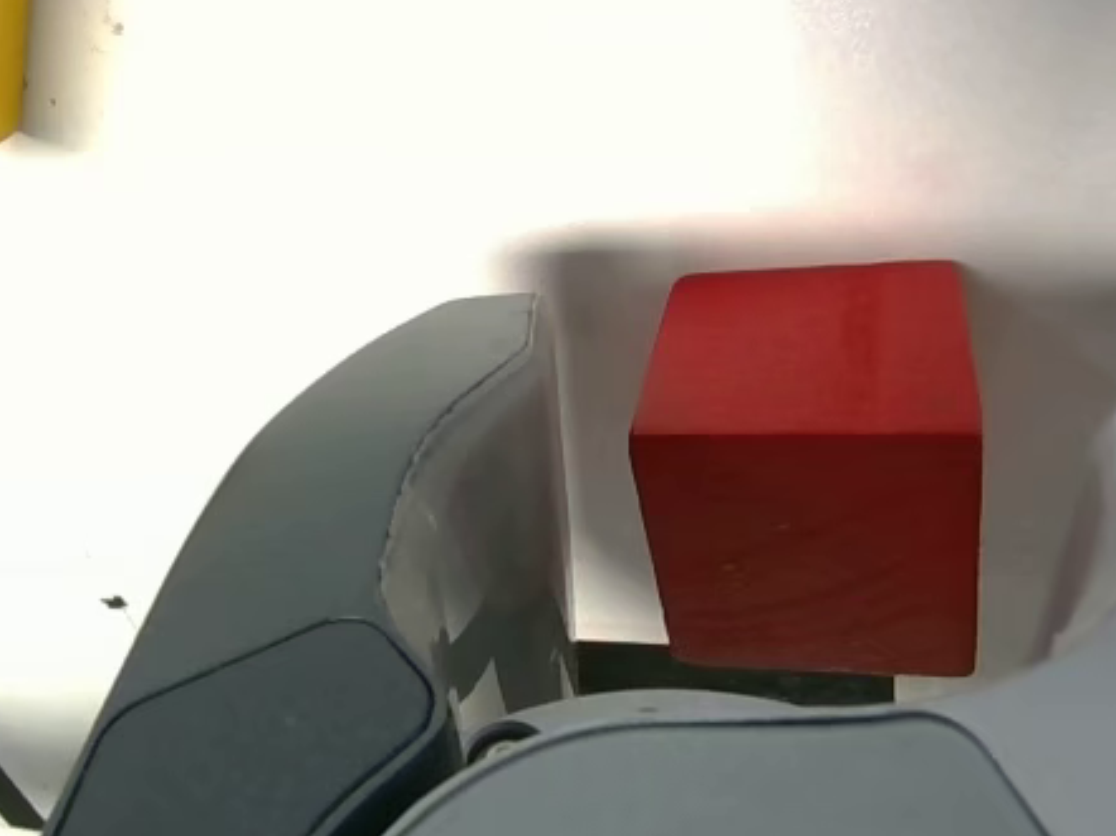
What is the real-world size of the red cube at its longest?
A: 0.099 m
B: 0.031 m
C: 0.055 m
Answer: C
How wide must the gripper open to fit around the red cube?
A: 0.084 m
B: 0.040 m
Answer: B
